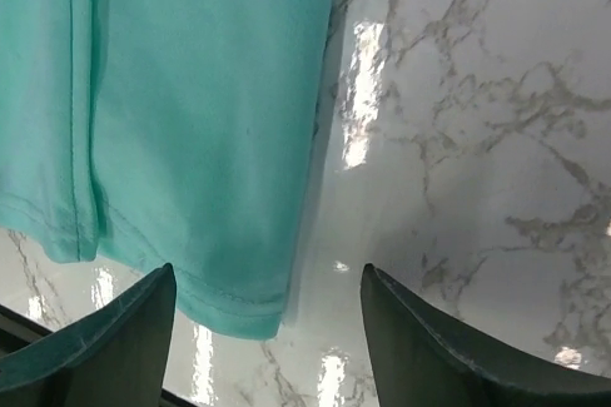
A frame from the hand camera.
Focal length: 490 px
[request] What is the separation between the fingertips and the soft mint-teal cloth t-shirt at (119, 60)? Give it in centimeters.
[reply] Roughly 9.2 cm.
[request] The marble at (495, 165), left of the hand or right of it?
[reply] Right!
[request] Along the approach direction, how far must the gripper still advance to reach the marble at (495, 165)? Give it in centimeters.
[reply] About 0.9 cm along the axis.
